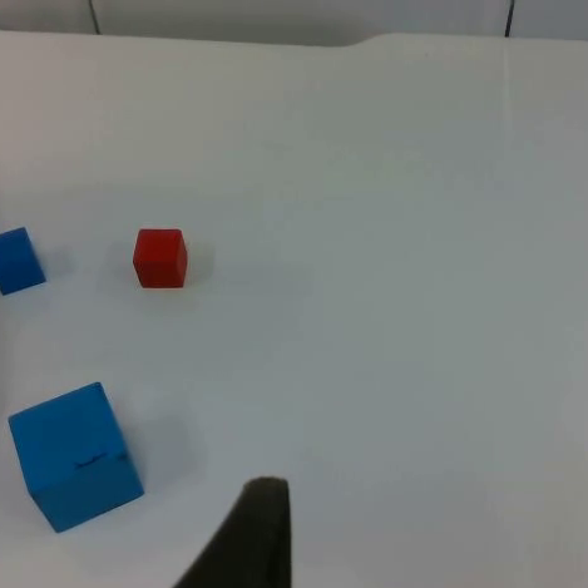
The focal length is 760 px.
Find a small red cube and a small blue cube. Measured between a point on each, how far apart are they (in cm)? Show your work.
Small red cube: at (158, 257), depth ≈ 50.2 cm
Small blue cube: at (15, 260), depth ≈ 50.6 cm
Offset across the image ≈ 9.4 cm
Depth offset = 50.6 - 50.2 = 0.4 cm
Straight-line distance = √(offset across the image² + depth offset²) = √(9.4² + 0.4²) = 9.4 cm
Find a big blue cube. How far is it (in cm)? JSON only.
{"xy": [74, 456], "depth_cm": 38.4}
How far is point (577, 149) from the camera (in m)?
0.608
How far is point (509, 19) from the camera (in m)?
0.735
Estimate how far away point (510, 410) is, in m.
0.451
